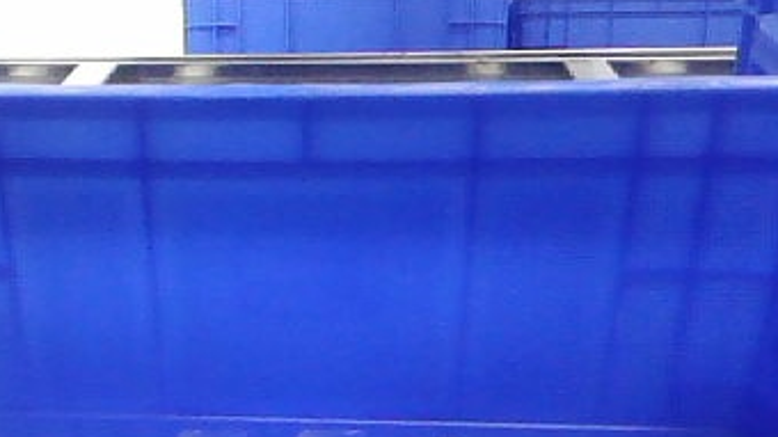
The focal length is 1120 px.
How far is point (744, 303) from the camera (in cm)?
48.4
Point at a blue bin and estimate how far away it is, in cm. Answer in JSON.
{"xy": [259, 5], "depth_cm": 148.4}
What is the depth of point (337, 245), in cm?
48.8
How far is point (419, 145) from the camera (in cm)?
46.5
